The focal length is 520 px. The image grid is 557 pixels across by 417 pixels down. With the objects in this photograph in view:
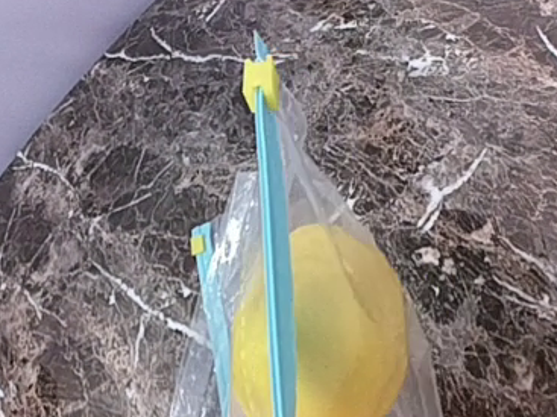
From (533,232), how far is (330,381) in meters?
0.192

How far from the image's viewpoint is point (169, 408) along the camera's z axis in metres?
0.317

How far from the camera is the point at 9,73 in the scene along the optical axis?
0.569m

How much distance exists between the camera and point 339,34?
16.97 inches

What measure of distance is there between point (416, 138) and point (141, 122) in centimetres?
27.0

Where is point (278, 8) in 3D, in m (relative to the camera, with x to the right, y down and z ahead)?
(0.000, -0.198, 0.489)

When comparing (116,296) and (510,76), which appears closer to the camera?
(510,76)

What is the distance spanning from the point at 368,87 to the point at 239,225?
143mm

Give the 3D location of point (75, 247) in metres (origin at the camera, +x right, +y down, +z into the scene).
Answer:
(-0.181, 0.032, 0.439)

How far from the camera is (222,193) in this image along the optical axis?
39.2cm

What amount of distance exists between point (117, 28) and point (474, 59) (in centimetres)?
45.2

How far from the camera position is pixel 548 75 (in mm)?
322

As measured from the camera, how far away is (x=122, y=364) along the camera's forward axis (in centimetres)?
35.2

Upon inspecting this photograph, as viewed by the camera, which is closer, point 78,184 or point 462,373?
point 462,373

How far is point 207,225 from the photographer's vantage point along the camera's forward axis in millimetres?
379

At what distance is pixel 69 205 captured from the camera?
1.558 ft

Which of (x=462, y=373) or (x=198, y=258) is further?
(x=198, y=258)
